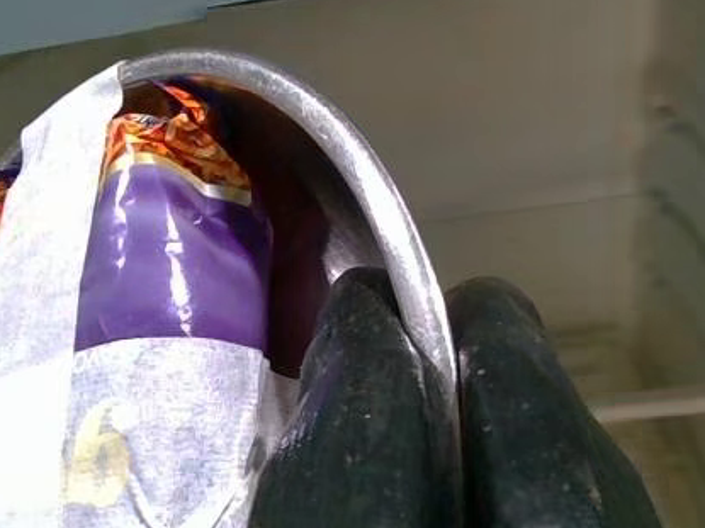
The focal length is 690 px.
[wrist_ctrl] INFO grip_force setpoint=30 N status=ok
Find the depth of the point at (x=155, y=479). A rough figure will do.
Roughly 10 cm
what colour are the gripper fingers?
Black
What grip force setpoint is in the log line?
30 N
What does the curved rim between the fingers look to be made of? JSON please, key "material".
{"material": "metal"}
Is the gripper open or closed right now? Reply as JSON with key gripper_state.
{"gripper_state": "closed"}
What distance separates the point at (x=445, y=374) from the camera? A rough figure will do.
Roughly 7 cm
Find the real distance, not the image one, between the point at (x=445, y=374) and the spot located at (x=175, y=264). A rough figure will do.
Roughly 5 cm
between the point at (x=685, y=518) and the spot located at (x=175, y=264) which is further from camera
The point at (x=685, y=518)
